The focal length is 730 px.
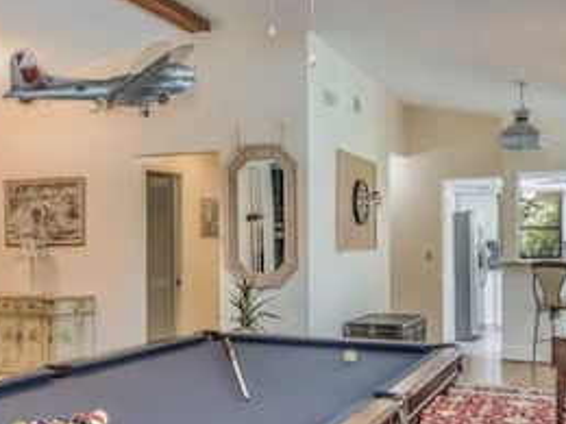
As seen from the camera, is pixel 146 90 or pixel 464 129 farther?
pixel 464 129

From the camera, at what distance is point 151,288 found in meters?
7.24

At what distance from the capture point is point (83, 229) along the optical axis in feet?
22.0

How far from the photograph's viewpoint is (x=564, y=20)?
4446 mm

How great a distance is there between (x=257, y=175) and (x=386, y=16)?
5.58ft

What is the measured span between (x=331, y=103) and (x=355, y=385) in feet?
13.8

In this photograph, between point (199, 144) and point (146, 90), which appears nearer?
point (146, 90)

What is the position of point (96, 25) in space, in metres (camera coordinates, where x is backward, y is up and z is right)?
(-5.82, 1.48, -1.49)

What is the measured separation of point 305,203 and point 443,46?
5.18 feet

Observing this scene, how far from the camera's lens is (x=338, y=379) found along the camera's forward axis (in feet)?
9.09

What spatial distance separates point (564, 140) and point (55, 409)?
7.11 meters

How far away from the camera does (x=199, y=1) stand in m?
5.76

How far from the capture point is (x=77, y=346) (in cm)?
645

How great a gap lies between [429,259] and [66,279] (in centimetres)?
447

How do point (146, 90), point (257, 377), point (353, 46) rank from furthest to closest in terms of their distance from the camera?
point (353, 46) → point (146, 90) → point (257, 377)

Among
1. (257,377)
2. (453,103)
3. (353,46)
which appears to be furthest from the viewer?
(453,103)

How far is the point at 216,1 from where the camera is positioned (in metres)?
5.67

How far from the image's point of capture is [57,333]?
6.32m

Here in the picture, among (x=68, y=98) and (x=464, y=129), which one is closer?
(x=68, y=98)

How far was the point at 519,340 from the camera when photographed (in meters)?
8.08

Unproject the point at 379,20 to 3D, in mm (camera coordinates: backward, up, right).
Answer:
(-5314, 1353, 677)

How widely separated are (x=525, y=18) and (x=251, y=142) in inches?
96.0

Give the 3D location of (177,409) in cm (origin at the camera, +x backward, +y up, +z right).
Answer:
(-224, -62, -33)
